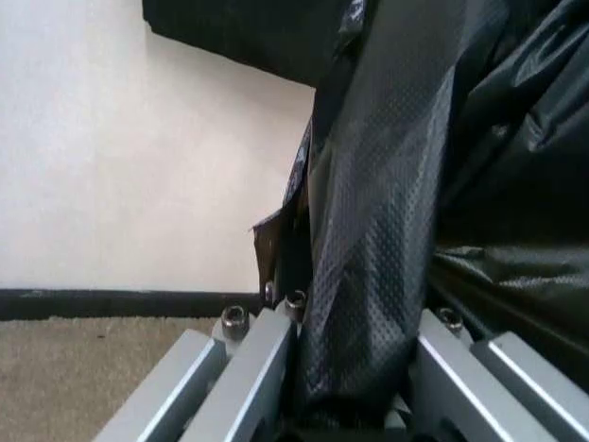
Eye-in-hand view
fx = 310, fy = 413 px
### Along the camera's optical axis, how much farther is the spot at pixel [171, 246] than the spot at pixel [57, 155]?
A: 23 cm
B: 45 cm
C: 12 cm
C

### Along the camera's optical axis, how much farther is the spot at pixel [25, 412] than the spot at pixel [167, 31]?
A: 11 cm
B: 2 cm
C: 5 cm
A

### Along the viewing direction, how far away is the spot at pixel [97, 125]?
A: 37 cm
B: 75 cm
A

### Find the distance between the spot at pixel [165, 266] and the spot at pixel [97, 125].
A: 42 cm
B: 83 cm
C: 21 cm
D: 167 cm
C

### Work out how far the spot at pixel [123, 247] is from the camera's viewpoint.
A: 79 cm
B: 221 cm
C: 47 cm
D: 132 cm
C

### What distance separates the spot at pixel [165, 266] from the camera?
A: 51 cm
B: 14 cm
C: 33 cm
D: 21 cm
A

